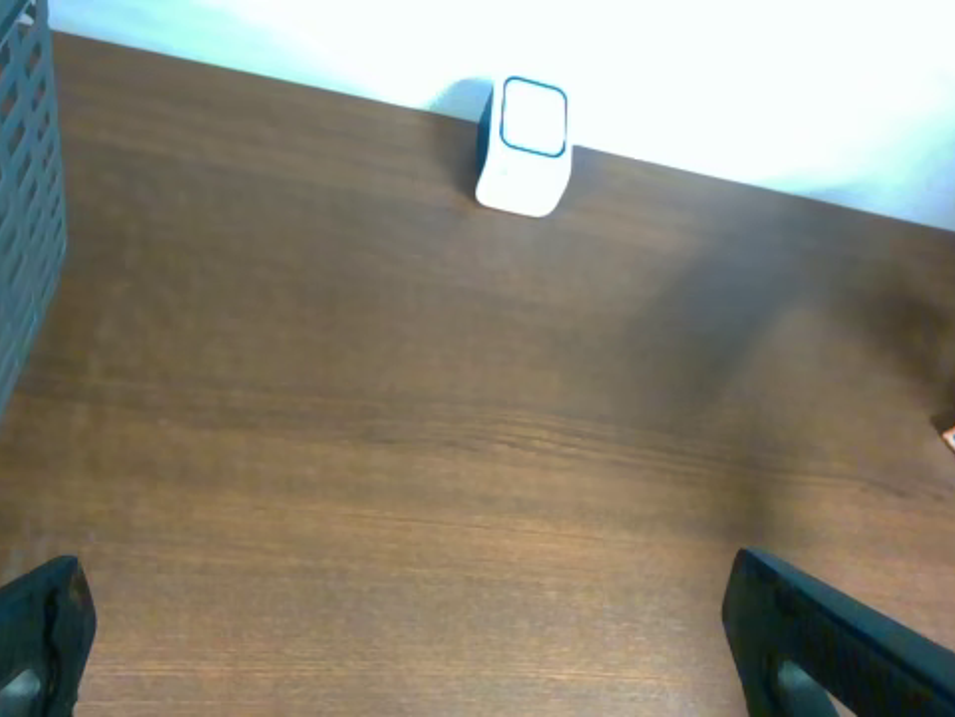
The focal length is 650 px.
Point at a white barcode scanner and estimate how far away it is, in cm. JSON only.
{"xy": [524, 140], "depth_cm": 65.4}
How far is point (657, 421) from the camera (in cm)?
60.3
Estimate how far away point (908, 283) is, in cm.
82.3
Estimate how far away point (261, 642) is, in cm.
42.5
